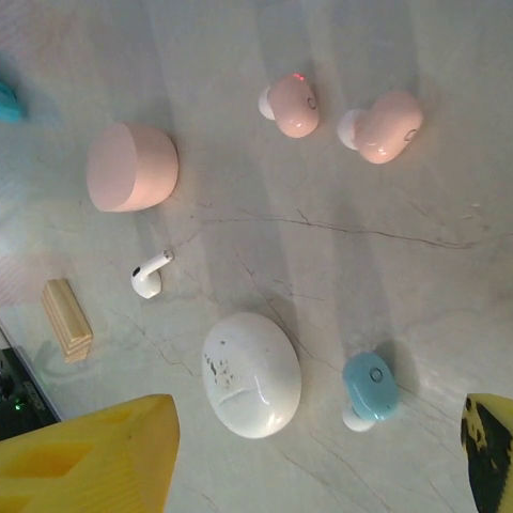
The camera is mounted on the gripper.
L/R of the pale earbud @ column 148, row 283 w.r.t. gripper: Left
forward reach from fingertips to the pale earbud @ column 148, row 283: 12.7 cm
